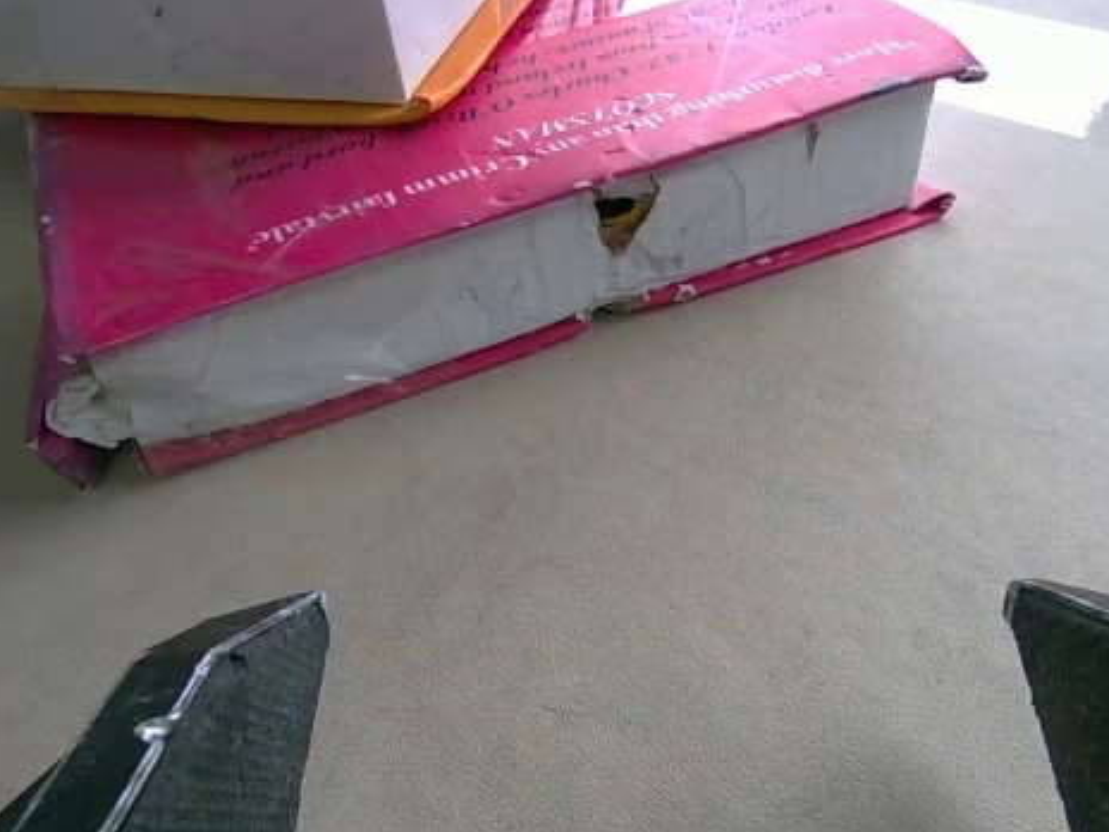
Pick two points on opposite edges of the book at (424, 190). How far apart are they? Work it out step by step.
True size ≈ 16.7 cm
Edges: (46, 314), (932, 25)
Size in pixels = √((932 − 46)² + (314 − 25)²) = 932 px
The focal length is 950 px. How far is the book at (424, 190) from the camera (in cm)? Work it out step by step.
Distance from the camera = focal length × true size / size in pixels = 950 × 16.7 / 932 = 17.0 cm
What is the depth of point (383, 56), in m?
0.16
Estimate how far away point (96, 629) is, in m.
0.14
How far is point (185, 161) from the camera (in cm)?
17.4
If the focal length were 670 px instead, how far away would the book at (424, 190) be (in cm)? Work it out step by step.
Distance from the camera = focal length × true size / size in pixels = 670 × 16.7 / 932 = 12.0 cm
